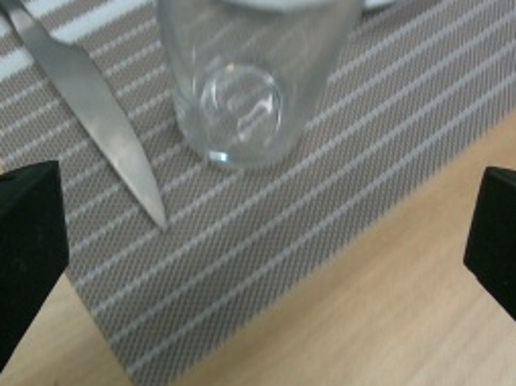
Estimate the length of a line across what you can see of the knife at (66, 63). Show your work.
True span ≈ 2.1 cm
Endpoints: (48, 78), (83, 51)
Span in the image = √((83 − 48)² + (78 − 51)²) = 44 px
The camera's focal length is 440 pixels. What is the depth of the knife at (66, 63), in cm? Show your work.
Depth = focal length × true span ÷ span in the image = 440 × 2.1 ÷ 44 = 21.0 cm
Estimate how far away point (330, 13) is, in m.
0.098
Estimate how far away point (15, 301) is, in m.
0.076
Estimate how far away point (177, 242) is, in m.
0.179
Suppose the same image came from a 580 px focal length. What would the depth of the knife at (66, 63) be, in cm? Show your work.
Depth = focal length × true span ÷ span in the image = 580 × 2.1 ÷ 44 = 27.7 cm
